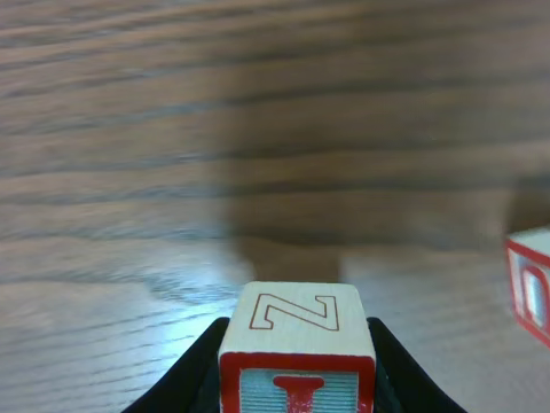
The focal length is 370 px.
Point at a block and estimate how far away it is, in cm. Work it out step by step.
Location: (296, 351)
Edges: (220, 347), (372, 347)
Size in pixels = 372 - 220 = 152 px
Actual size ≈ 2.9 cm
Depth = focal length · actual size / size in pixels = 370 · 2.9 / 152 = 7.1 cm
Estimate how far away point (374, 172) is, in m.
0.117
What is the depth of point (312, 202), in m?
0.118
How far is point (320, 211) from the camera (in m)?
0.119
